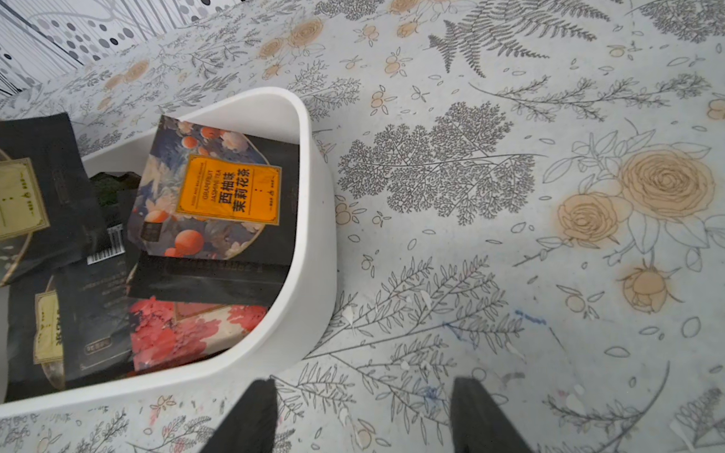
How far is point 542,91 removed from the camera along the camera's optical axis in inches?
9.26

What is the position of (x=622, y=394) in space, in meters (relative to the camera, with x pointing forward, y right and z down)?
(0.160, 0.107, 0.063)

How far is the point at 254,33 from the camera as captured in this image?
0.405 meters

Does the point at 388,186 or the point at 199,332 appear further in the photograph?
the point at 388,186

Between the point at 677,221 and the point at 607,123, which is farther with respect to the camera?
the point at 607,123

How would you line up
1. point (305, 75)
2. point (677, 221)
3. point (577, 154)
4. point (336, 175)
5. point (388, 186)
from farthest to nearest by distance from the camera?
1. point (305, 75)
2. point (336, 175)
3. point (388, 186)
4. point (577, 154)
5. point (677, 221)

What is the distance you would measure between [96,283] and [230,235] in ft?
0.281

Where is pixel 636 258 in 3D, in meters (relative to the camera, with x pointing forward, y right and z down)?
(0.178, 0.129, 0.013)

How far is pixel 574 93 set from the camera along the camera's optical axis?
22.6 centimetres

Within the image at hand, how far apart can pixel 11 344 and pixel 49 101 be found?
45.3 centimetres

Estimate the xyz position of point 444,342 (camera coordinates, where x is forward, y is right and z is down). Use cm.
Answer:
(19.3, 4.1, 5.3)

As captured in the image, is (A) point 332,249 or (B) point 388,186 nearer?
(A) point 332,249

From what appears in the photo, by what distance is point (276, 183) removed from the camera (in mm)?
209

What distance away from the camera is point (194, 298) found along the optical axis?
0.599 feet

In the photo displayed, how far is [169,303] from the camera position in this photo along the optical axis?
18.8 centimetres

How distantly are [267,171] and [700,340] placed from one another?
0.700 feet

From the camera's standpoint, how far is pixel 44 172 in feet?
0.635

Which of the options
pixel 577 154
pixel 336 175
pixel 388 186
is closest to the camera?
pixel 577 154

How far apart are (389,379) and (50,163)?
0.207 metres

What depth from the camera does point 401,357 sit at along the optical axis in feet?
0.650

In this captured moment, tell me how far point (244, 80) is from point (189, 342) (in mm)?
268

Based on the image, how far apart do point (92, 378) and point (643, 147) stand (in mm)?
315

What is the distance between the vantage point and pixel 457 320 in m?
0.195
